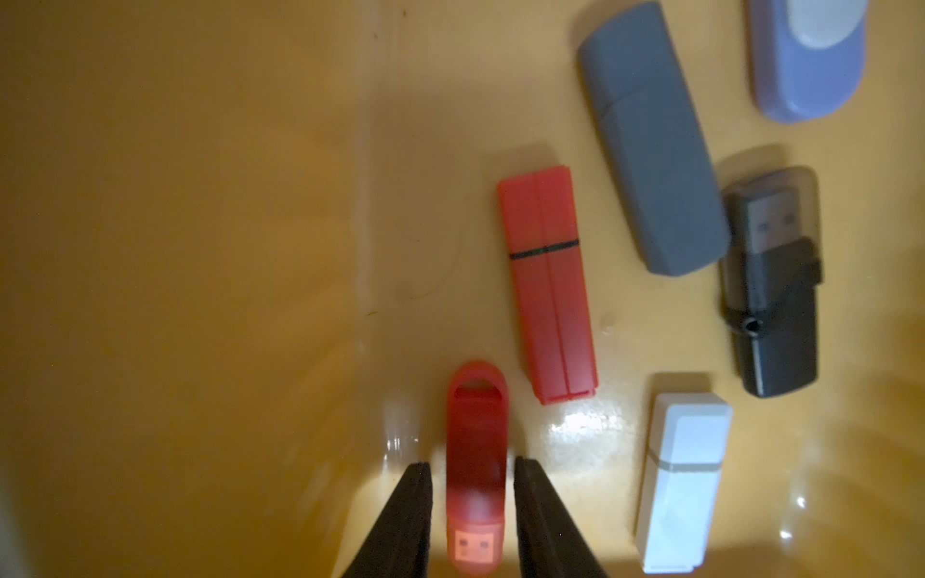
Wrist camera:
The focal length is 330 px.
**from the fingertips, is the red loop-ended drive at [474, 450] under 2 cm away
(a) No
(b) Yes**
b

